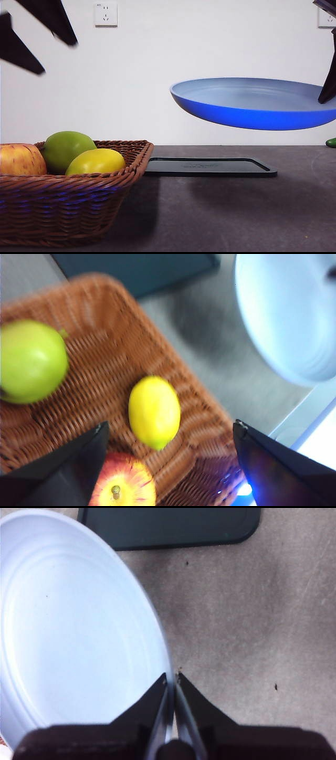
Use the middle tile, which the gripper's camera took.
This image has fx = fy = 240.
### What's the range from the camera to the basket at <115, 358>? Tell me briefly.
Looks like 312 millimeters.

### Ignore everything else; how wide is the lemon at <155, 410>? Tell me briefly.
Looks like 57 millimeters.

### From this vantage point, how far off is the lemon at <155, 410>? Answer in a sentence.
The camera is 243 millimeters from the lemon at <155, 410>.

